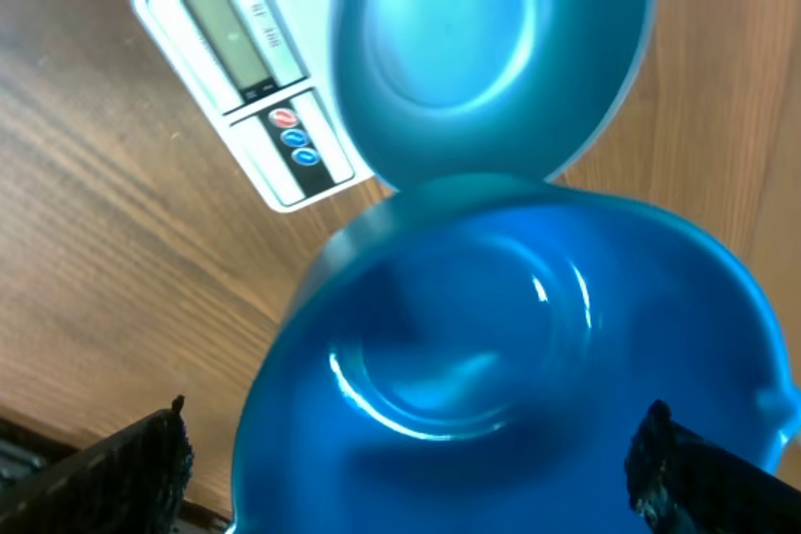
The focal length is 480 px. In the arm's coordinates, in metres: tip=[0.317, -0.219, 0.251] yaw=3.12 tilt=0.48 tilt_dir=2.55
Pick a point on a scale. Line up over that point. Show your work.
Scale: pixel (244, 46)
Going straight down, the gripper lands at: (243, 67)
Error right in the image ~ 0.002 m
Error up in the image ~ 0.010 m
Image right, in the arm's axes = (cos(yaw), sin(yaw)) = (cos(3.12), sin(3.12)) = (-1.000, 0.022)
Image up, in the arm's axes = (-sin(yaw), cos(yaw)) = (-0.022, -1.000)
Move = error right * image right + error up * image up = 0.002 * (-1.000, 0.022) + 0.010 * (-0.022, -1.000) = (-0.002, -0.010) m
Goal = tip + move = (0.317, -0.219) + (-0.002, -0.010) = (0.315, -0.229) m
Distance to move = sqrt((-0.002)**2 + (-0.010)**2) = 0.010 m
Lined up to begin with (within 0.02 m)? 0.010 < 0.02, so yes
